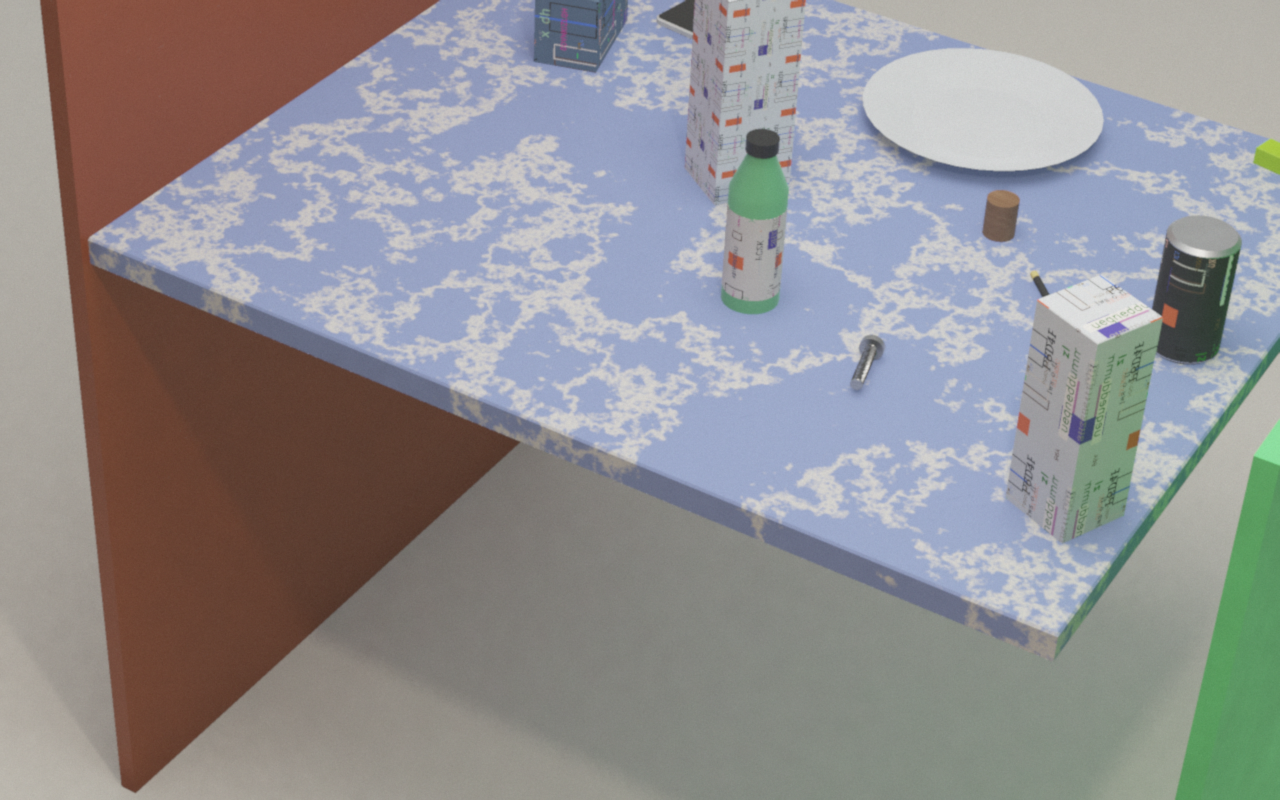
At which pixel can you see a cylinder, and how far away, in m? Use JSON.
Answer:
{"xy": [1000, 215], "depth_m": 2.508}

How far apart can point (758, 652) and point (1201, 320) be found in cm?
92.4

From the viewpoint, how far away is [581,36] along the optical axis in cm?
273.2

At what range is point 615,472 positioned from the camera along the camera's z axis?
2247mm

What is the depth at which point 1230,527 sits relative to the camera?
3.339m

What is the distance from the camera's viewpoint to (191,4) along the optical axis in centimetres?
247.9

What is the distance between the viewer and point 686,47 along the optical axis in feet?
9.204

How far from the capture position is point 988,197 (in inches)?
99.04

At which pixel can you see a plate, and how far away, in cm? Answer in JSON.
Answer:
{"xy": [983, 109], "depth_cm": 271.9}

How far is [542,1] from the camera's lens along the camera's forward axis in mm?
2721

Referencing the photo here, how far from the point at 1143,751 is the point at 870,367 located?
0.878m

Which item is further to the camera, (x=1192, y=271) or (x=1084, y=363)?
(x=1192, y=271)

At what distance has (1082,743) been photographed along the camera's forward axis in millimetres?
3012

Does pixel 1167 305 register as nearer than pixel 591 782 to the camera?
Yes

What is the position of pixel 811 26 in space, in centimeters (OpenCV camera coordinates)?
(18.5, -40.3, 285.4)

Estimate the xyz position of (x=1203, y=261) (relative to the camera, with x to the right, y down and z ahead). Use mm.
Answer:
(491, -121, 2306)

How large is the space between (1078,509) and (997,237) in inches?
17.53

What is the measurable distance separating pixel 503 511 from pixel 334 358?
3.148ft
